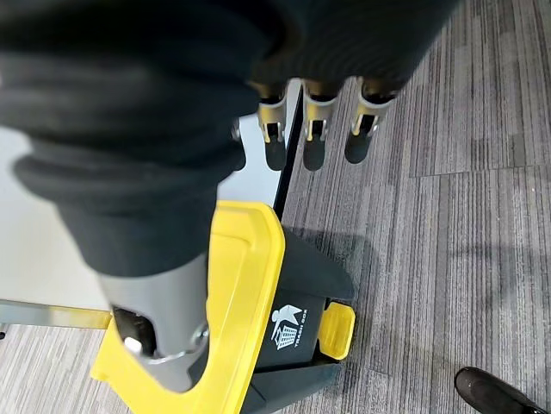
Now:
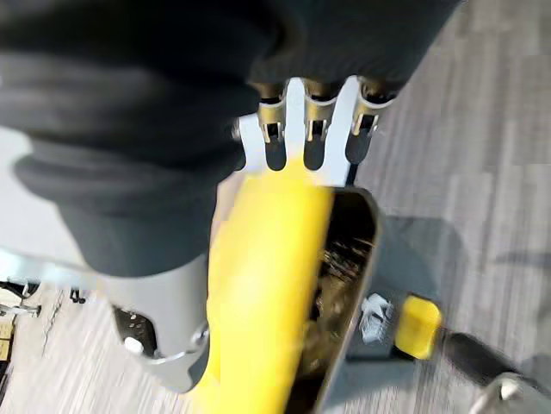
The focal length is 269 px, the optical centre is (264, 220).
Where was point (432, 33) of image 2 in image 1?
on the gripper
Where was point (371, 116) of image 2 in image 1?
on the gripper
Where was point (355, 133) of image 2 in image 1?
on the gripper
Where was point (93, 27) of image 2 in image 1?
on the gripper
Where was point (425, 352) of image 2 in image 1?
[345, 352]
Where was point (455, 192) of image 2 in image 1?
[366, 203]
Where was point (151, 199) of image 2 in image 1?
on the gripper
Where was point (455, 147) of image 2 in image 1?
[365, 163]
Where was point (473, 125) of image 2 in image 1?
[378, 144]
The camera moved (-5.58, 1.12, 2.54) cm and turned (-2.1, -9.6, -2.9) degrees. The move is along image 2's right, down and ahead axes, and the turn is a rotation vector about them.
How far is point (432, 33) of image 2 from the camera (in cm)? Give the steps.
Same point in image 1: it moves with the camera, so can't triangulate
Estimated depth ≈ 6.4 cm
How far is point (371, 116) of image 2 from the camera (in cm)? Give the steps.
Same point in image 1: it moves with the camera, so can't triangulate
Estimated depth ≈ 14.7 cm
